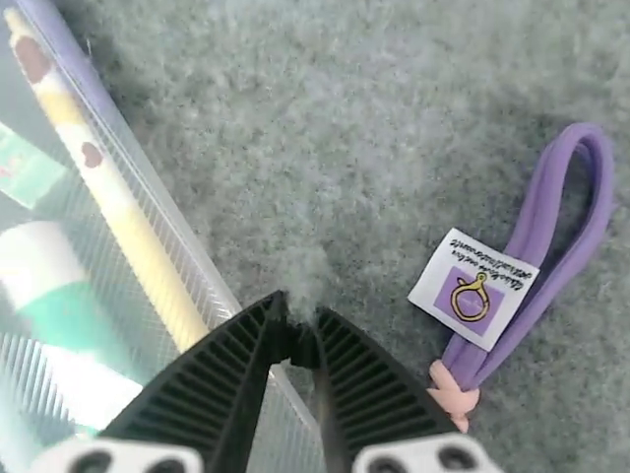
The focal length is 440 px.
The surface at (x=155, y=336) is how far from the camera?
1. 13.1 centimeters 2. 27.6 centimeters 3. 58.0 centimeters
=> 1
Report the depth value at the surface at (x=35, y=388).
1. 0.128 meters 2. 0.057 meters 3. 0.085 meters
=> 1
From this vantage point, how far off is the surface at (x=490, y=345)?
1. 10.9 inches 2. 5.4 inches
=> 2
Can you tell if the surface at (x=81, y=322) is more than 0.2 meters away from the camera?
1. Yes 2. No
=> 2
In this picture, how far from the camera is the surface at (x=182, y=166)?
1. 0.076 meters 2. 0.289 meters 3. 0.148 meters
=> 3
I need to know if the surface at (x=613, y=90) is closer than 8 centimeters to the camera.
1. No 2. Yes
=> 1
